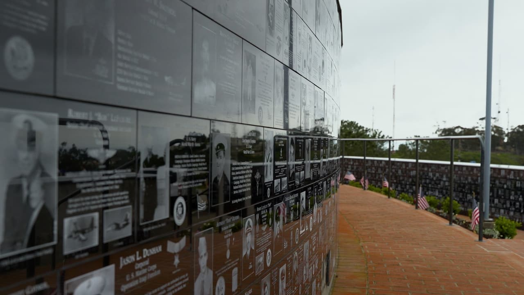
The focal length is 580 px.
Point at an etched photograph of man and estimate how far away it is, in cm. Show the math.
Pixel: (153, 173)
Endpoints: (153, 126), (153, 221)
Apparent size = 221 - 126 = 95 px
Physical size ≈ 24.3 cm
Distance from the camera = focal length × physical size / apparent size = 580 × 24.3 / 95 = 148.4 cm
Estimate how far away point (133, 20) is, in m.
1.457
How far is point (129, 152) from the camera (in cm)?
144.6
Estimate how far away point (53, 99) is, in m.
1.348
